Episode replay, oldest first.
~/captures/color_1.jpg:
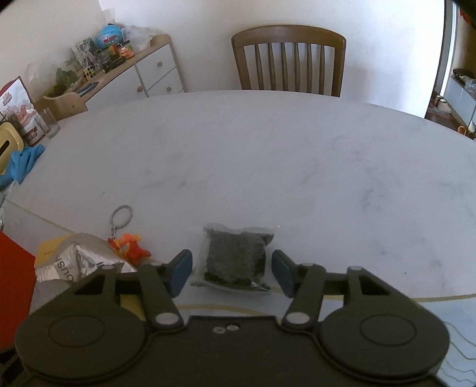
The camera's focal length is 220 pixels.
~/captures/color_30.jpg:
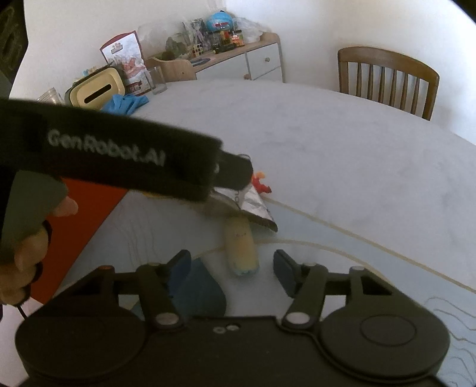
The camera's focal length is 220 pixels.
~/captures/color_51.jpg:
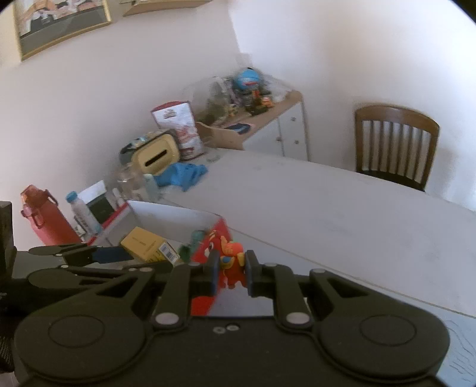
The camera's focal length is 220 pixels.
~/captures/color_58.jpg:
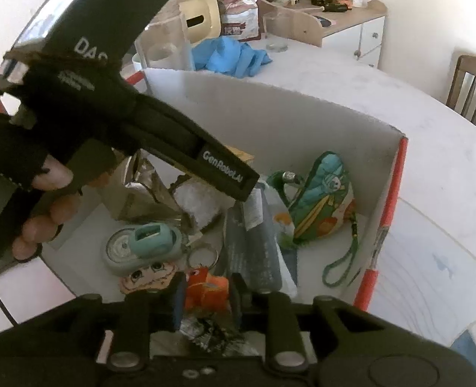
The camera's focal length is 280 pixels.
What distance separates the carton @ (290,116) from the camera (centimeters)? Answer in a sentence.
The carton @ (290,116) sits 23.5 cm from the camera.
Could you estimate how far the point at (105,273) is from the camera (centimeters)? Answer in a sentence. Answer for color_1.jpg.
From where the picture was taken, the point at (105,273) is about 7.8 cm away.
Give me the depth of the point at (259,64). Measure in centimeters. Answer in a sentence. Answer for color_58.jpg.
Seen from the camera, the point at (259,64) lies at a depth of 46.9 cm.
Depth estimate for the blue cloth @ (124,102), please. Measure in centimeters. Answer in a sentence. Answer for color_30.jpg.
Looking through the camera, the blue cloth @ (124,102) is about 49.5 cm away.
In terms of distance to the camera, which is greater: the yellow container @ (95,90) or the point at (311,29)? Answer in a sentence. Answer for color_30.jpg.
Of the yellow container @ (95,90) and the point at (311,29), the one farther from the camera is the point at (311,29).
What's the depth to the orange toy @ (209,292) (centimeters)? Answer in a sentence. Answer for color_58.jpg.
The distance between the camera and the orange toy @ (209,292) comes out to 17.8 cm.
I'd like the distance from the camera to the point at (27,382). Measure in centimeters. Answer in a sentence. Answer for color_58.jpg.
The distance between the camera and the point at (27,382) comes out to 3.4 cm.
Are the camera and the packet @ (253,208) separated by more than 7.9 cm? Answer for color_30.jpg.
yep
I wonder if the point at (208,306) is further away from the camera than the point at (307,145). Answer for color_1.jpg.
nope
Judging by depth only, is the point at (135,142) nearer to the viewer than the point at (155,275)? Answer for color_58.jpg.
yep
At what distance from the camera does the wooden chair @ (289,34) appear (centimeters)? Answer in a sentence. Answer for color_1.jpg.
The wooden chair @ (289,34) lies at roughly 64.0 cm from the camera.
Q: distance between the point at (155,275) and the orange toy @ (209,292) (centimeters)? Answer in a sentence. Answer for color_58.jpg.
The actual distance between the point at (155,275) and the orange toy @ (209,292) is close to 5.4 cm.
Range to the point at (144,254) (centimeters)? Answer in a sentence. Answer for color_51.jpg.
The point at (144,254) lies at roughly 20.0 cm from the camera.
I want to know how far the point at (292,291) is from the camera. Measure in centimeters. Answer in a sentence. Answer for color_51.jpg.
Relative to the camera, the point at (292,291) sits at a depth of 7.2 cm.
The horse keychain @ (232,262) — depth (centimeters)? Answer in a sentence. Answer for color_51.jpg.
From where the picture was taken, the horse keychain @ (232,262) is about 12.9 cm away.
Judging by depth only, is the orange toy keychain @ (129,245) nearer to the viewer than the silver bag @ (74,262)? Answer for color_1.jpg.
nope
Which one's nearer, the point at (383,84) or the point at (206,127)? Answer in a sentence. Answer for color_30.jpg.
In the depth comparison of the point at (383,84) and the point at (206,127), the closer one is the point at (206,127).
